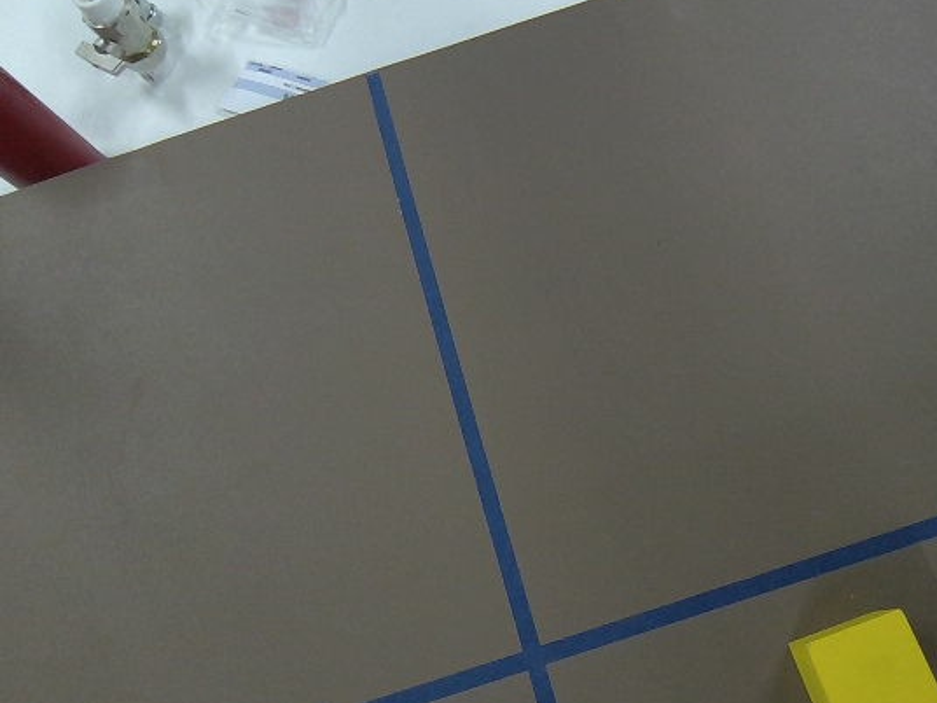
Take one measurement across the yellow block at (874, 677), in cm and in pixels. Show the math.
Real size ≈ 5.7 cm
Endpoints: (813, 702), (924, 658)
Apparent size = √((924 - 813)² + (702 - 658)²) = 119 px
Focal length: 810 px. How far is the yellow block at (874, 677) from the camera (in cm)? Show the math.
Depth = focal length × real size / apparent size = 810 × 5.7 / 119 = 38.8 cm
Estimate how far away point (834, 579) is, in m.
0.44
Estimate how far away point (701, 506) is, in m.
0.46
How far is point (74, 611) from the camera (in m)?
0.47
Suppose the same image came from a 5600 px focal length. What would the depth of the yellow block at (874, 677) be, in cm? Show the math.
Depth = focal length × real size / apparent size = 5600 × 5.7 / 119 = 268.2 cm
